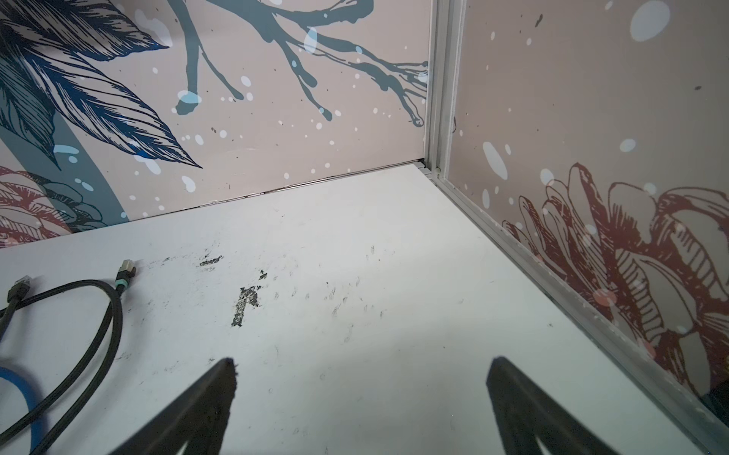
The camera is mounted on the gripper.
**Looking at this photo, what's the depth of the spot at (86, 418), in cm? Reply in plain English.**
The spot at (86, 418) has a depth from the camera of 19.3 cm.

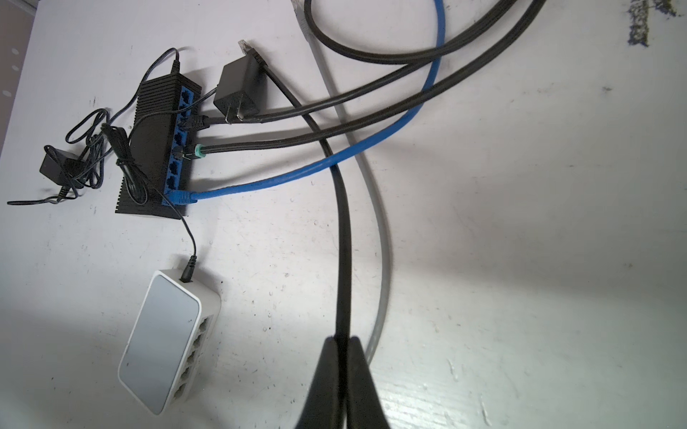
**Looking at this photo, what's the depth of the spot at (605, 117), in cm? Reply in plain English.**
The spot at (605, 117) has a depth from the camera of 15.7 cm.

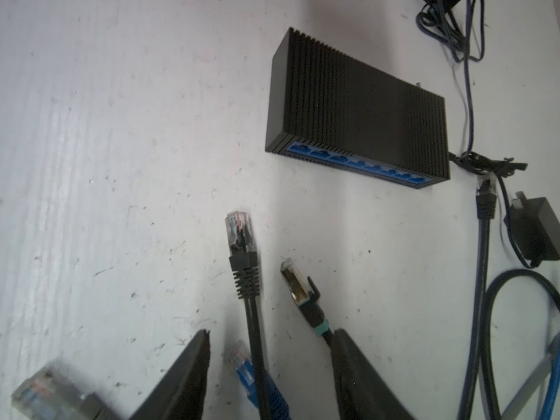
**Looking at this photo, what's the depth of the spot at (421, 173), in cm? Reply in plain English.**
The spot at (421, 173) has a depth from the camera of 17.3 cm.

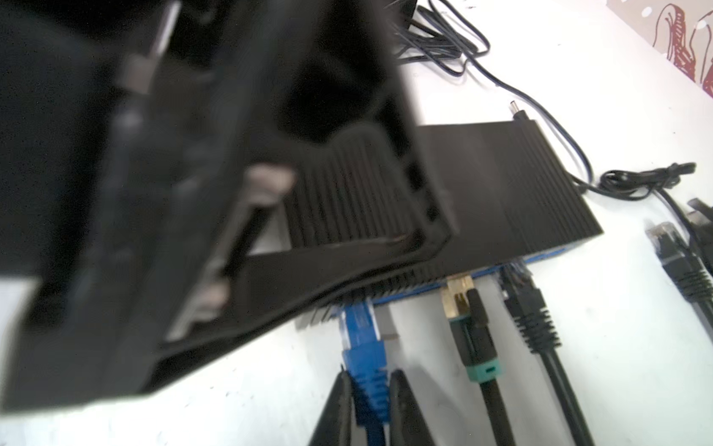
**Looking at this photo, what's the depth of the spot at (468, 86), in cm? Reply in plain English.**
The spot at (468, 86) has a depth from the camera of 20.3 cm.

